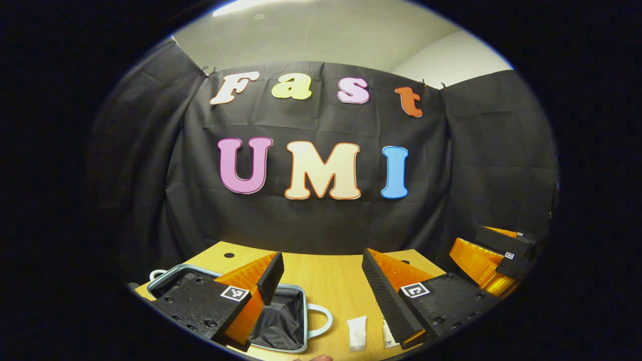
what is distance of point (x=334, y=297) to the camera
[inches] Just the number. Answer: 16
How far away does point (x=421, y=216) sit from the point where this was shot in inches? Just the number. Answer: 30
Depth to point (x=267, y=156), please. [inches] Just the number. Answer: 30
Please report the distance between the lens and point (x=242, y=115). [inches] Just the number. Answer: 30
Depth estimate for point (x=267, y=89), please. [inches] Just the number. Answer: 32
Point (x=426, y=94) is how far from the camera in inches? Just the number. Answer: 34
